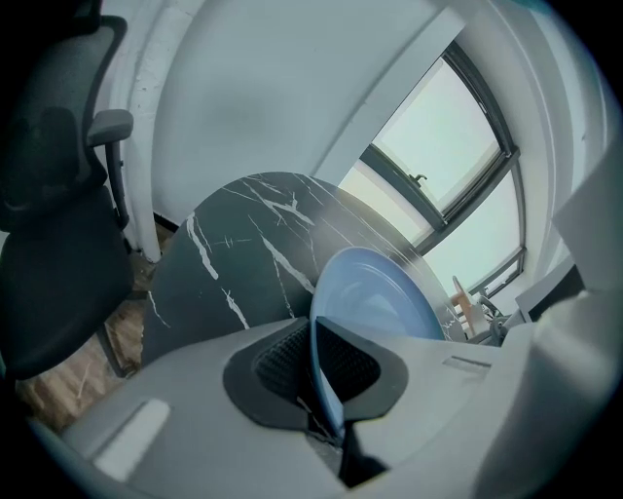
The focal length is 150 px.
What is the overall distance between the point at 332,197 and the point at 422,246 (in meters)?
0.999

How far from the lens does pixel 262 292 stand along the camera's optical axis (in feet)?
0.382

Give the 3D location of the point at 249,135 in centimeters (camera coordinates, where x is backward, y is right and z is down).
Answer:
(-41.2, -20.3, -37.4)

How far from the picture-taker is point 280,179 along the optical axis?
0.292 m

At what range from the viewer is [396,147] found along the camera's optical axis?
25.80 inches

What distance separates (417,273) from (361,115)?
50.3cm

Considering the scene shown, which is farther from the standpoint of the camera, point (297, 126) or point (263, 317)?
point (297, 126)

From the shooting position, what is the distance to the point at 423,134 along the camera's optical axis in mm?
567

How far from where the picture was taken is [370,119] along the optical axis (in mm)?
345

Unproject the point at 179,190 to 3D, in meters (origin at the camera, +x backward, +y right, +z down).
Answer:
(-0.547, -0.625, -0.267)

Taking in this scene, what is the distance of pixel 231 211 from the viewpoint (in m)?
0.159

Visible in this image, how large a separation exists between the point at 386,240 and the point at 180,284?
1.475 ft

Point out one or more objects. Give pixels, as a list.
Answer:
- plate [376, 297]
- window [458, 166]

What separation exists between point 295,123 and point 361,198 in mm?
606

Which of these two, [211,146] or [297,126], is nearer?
[297,126]

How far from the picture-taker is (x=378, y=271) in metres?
0.189

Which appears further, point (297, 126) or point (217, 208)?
point (297, 126)

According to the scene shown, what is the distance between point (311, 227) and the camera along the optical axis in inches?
8.89
